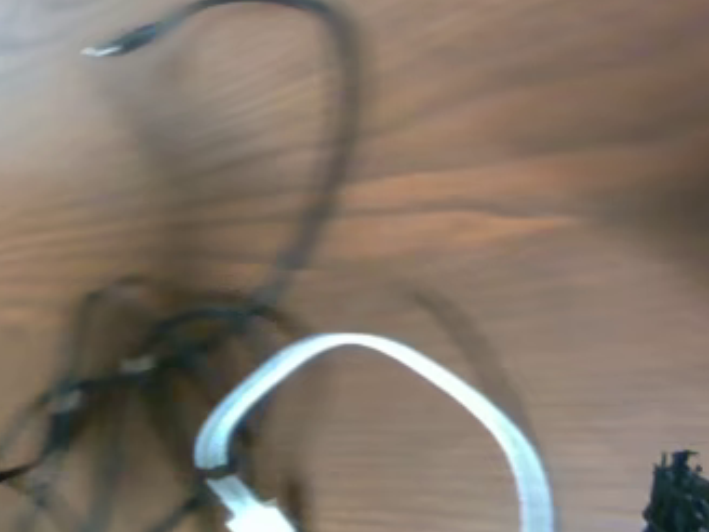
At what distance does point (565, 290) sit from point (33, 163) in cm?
37.4

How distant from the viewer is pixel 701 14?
0.21 m

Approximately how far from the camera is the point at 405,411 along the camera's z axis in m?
0.24

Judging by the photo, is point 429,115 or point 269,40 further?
point 269,40

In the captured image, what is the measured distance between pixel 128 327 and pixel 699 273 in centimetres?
25.8

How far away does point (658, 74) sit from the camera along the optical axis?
0.703 ft

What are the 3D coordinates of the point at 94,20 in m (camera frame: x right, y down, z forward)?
(-0.167, -0.157, 0.439)

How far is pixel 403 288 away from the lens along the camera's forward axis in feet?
0.82

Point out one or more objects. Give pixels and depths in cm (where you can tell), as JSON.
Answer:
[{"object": "table", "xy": [623, 135], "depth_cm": 21.6}, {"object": "white cable", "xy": [329, 347]}]

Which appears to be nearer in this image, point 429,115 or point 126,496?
point 429,115

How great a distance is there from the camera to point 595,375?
0.20m

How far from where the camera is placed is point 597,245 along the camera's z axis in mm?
214

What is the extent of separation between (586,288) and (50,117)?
0.37 m

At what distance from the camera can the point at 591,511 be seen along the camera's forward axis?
19.8 cm

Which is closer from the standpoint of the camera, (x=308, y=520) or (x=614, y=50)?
(x=614, y=50)

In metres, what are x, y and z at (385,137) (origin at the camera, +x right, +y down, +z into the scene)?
(0.011, -0.048, 0.270)

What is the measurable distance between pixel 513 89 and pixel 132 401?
22.3 centimetres

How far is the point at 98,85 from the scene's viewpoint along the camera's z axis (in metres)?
0.42
